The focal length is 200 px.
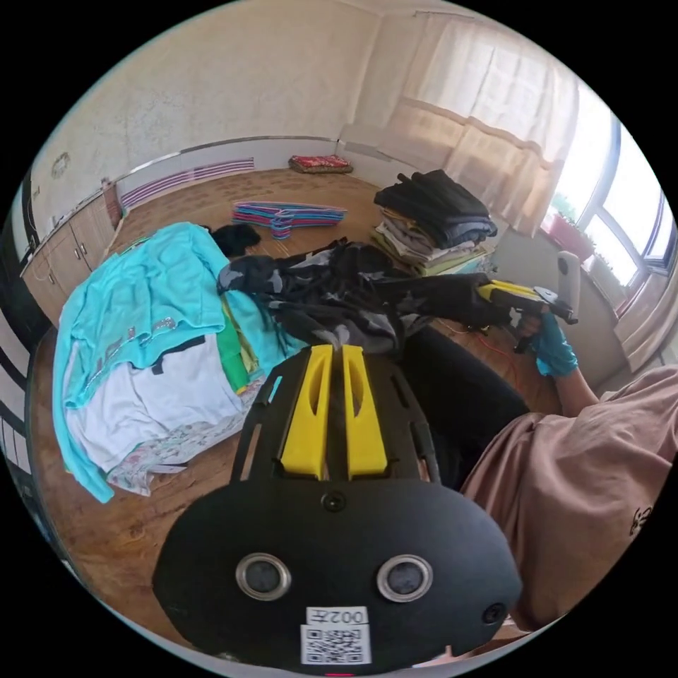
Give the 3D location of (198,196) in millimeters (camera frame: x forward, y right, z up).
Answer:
(1008, -1084, 1114)

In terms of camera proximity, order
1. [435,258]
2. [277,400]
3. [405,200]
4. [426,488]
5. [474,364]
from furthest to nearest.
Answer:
[435,258]
[405,200]
[474,364]
[277,400]
[426,488]

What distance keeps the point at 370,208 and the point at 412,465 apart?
1.40m

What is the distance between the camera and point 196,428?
1.320 ft

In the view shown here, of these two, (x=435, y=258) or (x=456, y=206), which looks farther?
(x=435, y=258)

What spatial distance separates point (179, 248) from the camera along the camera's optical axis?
0.44 meters

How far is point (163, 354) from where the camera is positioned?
292mm

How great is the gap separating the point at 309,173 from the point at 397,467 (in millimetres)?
2348

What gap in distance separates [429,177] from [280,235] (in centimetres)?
62.5

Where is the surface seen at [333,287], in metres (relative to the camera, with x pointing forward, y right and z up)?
(0.533, -0.022, 0.158)

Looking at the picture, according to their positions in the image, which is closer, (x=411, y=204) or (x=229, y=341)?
(x=229, y=341)

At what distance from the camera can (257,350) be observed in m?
0.38

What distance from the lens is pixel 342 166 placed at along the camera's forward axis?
65.92 inches

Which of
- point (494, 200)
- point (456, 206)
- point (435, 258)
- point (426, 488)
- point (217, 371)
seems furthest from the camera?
point (494, 200)

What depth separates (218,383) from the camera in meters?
0.32

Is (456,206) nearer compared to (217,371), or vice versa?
(217,371)

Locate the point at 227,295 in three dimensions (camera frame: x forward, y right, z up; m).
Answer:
(0.451, -0.291, 0.125)

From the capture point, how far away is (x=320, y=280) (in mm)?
541

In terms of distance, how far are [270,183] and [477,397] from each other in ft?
6.11

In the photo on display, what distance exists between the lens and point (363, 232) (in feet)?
2.82

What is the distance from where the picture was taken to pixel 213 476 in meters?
0.68

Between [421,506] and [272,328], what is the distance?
1.411ft

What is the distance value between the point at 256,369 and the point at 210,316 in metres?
0.15
